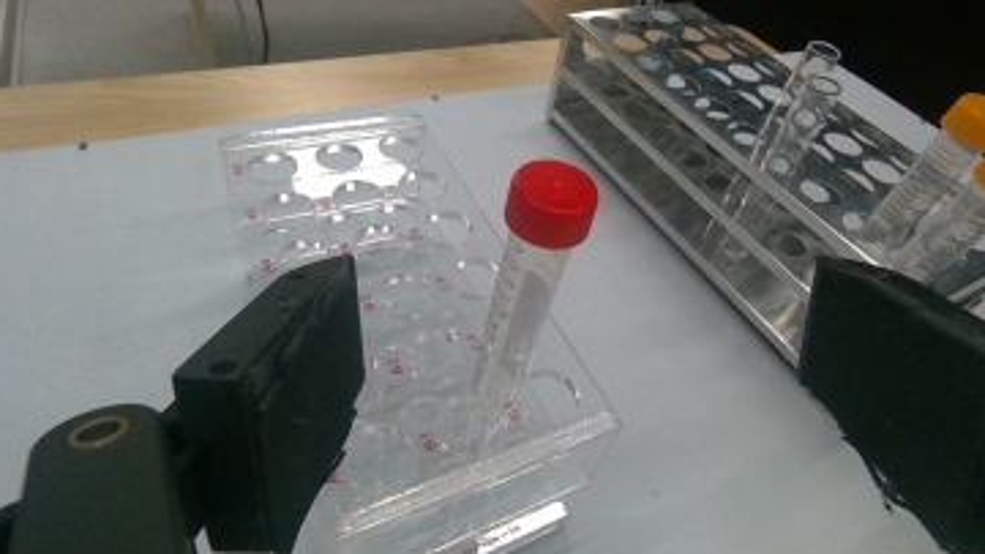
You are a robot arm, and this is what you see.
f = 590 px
1. Confirm or deny: the red cap is wider than 0.9 centimeters. Write 1 for yes and 0 for no.
1
2. depth of the perforated metal rack at (667, 85)
Reply in plain English.
30.3 centimeters or so.
3. Say which is nearer to the lens: the orange-capped graduated tube at (978, 124) or the red cap. Reply in plain English.
The red cap is nearer.
